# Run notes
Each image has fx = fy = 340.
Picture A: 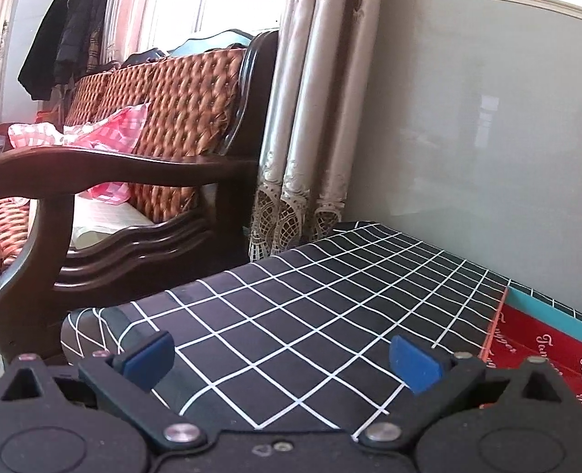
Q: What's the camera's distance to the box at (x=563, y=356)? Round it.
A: ~11 in
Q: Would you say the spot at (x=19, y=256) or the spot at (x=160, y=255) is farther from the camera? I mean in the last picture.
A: The spot at (x=160, y=255)
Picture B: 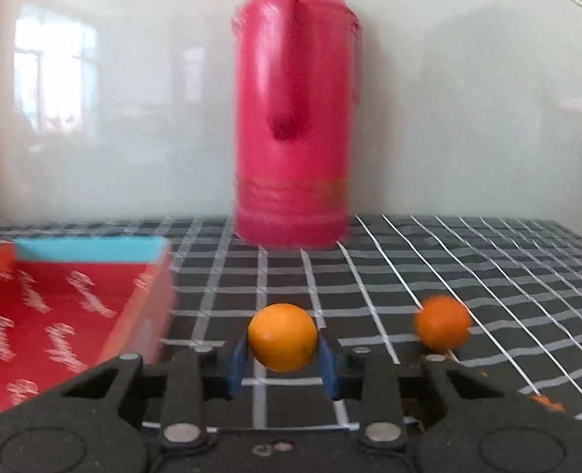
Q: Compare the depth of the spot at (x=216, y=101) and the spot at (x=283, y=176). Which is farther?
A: The spot at (x=216, y=101)
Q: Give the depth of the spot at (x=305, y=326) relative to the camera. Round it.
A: ~5 in
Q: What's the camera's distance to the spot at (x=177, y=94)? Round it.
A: ~18 in
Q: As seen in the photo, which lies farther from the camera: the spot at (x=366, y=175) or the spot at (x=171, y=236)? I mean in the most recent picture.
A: The spot at (x=366, y=175)
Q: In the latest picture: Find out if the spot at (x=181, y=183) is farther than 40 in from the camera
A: No
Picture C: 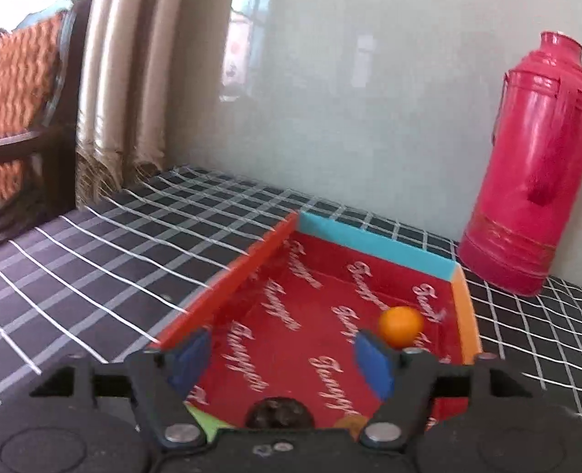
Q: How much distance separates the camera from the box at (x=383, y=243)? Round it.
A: ~12 in
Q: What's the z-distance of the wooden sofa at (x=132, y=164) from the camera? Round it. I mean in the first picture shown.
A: ~20 in
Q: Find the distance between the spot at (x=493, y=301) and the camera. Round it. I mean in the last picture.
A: ~14 in
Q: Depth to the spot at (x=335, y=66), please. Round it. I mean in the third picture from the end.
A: ~23 in
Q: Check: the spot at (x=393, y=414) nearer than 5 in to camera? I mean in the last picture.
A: Yes
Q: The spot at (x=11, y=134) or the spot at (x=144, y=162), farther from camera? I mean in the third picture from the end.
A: The spot at (x=11, y=134)
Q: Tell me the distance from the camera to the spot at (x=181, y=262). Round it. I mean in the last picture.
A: ~12 in
